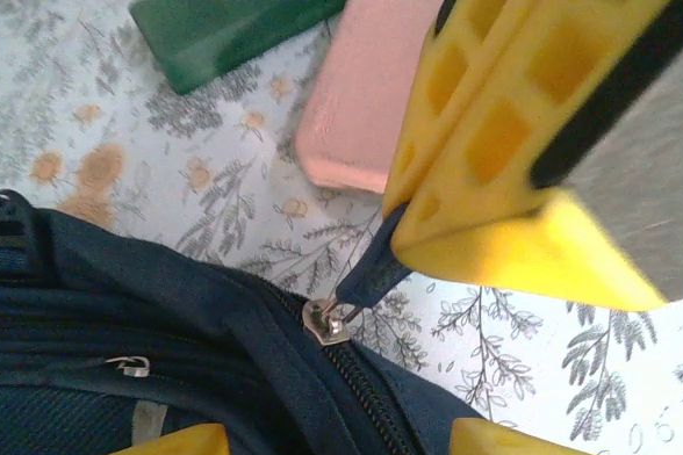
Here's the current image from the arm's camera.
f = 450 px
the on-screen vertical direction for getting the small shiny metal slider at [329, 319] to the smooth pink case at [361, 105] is up
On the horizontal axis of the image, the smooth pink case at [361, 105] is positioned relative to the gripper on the right.
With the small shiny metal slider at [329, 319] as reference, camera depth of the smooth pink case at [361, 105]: farther.
